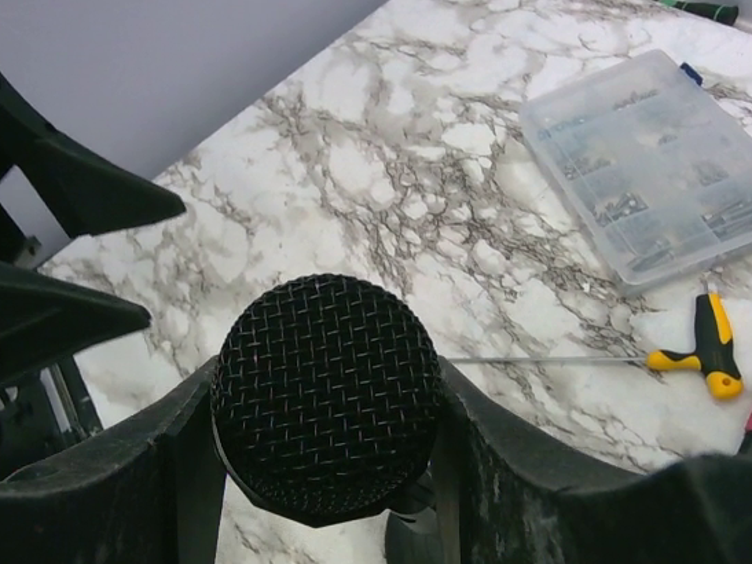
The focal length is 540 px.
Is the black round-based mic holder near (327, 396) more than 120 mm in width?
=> no
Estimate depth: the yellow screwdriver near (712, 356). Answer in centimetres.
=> 36.2
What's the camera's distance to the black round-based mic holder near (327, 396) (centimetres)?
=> 11.9
